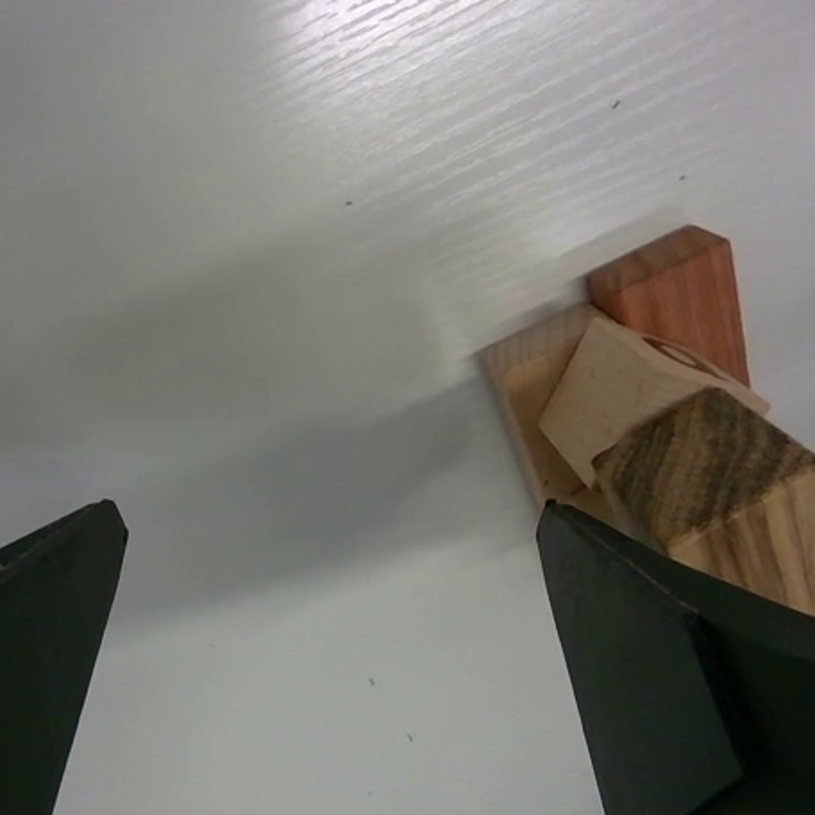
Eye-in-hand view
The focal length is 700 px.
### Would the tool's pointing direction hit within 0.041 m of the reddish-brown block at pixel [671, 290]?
No.

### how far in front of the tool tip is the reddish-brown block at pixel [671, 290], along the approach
46 mm.

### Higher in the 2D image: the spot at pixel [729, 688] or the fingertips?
The fingertips.

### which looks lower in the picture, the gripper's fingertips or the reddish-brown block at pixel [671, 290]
The gripper's fingertips.

